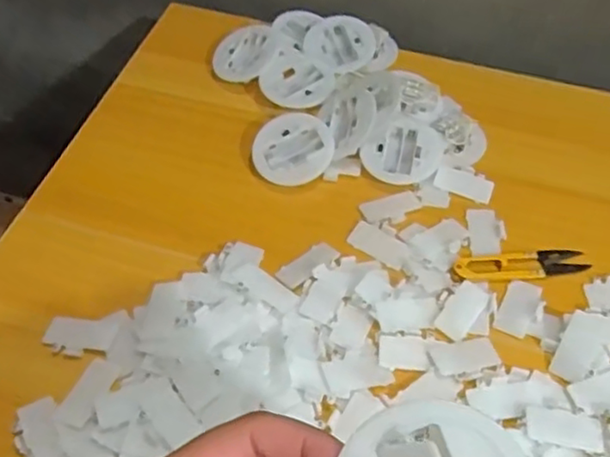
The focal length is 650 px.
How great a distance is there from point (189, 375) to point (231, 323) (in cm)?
4.8

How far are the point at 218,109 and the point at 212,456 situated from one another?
1.355 feet

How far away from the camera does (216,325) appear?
0.443m

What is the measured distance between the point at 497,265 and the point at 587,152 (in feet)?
0.682

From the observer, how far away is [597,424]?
0.411 meters

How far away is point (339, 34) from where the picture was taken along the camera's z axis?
619 millimetres

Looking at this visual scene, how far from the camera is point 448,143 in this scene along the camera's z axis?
558mm

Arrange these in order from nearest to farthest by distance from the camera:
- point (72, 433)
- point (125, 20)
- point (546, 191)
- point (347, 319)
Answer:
point (72, 433), point (347, 319), point (546, 191), point (125, 20)

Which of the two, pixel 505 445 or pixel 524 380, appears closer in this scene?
pixel 505 445

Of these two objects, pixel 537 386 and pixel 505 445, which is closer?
pixel 505 445

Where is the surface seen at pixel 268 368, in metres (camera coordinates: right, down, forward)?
(-0.024, 0.092, 0.425)

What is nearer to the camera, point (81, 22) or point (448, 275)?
point (448, 275)

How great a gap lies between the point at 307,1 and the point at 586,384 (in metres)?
0.489

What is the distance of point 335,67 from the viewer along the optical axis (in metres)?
0.597

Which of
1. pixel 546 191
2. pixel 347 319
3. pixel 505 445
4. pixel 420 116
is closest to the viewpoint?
pixel 505 445

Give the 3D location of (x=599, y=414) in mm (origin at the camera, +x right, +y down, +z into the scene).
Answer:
(189, 119, 414)

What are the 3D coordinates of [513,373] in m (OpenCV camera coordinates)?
(0.141, 0.098, 0.437)

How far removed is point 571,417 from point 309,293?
7.52 inches

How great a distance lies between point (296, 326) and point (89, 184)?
0.208 meters

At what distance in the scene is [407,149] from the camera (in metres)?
0.547

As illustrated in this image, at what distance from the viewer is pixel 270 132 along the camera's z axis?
0.544 m

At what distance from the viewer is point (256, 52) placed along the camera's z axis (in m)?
0.607

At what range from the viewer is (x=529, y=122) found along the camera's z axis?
638mm
